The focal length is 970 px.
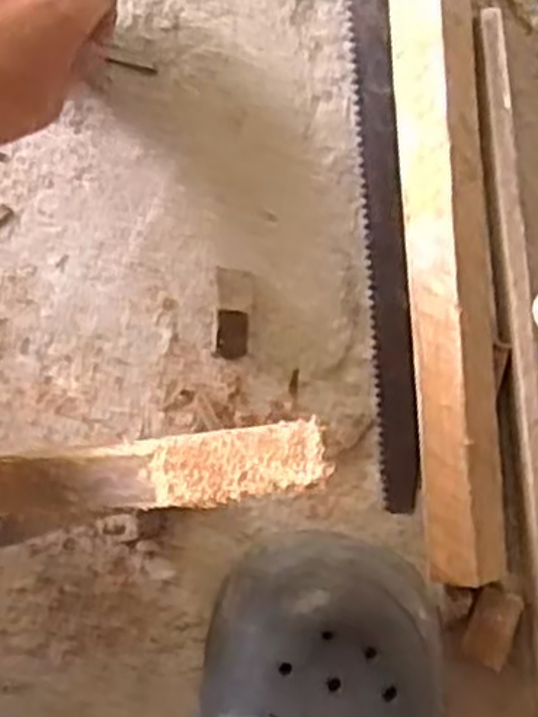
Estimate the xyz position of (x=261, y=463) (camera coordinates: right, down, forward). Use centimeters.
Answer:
(-0.2, 3.5, 31.8)

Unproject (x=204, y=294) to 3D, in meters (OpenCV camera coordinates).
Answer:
(-0.033, -0.033, 0.498)

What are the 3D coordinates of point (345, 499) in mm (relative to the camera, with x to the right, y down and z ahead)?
(40, 74, 503)

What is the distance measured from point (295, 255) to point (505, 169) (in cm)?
11.5

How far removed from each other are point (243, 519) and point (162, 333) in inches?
4.11

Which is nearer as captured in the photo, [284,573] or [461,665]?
[284,573]

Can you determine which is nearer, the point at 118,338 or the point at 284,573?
the point at 284,573

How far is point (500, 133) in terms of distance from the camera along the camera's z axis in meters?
0.480

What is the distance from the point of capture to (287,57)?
50.4 cm

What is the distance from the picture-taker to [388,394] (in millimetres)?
495

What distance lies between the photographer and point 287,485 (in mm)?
319

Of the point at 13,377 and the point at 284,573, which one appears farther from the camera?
the point at 13,377

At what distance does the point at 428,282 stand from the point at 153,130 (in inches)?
6.25

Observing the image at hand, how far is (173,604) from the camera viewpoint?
49.4 centimetres

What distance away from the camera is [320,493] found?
501 millimetres

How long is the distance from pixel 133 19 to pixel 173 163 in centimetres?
7.4

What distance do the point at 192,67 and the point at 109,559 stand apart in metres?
0.252

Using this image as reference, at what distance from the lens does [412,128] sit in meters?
0.475

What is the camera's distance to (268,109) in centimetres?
50.2

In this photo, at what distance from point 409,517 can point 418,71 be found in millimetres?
226

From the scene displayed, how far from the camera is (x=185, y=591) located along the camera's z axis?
0.495 m
